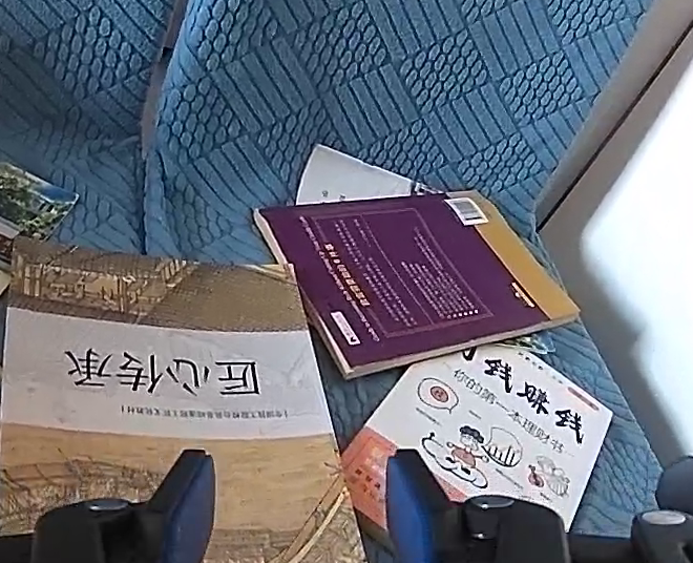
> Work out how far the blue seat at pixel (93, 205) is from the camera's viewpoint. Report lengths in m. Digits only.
0.535
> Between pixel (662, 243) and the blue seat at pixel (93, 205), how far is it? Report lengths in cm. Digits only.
50.3
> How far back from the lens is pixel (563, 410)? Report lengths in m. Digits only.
0.576
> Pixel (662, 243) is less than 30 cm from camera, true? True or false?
false
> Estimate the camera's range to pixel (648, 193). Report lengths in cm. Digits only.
73.3
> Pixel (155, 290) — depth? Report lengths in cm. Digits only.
50.0
